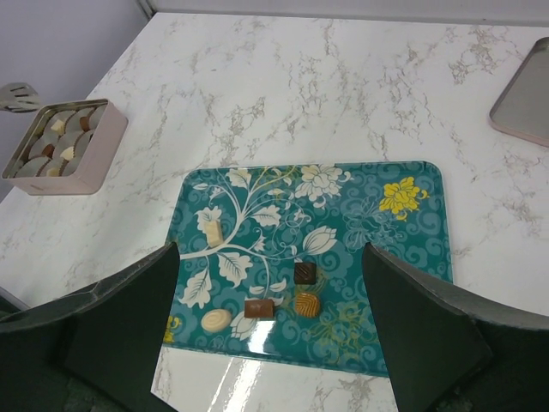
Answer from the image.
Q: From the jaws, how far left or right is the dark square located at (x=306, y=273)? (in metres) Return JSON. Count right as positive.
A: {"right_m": 0.04}
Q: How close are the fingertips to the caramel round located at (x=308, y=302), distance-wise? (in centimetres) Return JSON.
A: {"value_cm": 26}
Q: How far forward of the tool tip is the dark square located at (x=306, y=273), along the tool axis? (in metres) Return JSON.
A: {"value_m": 0.12}
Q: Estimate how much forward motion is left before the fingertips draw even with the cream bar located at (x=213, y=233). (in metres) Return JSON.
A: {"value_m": 0.20}
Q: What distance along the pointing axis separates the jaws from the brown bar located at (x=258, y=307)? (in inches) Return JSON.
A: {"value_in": 4}
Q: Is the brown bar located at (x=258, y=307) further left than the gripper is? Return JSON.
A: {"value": true}
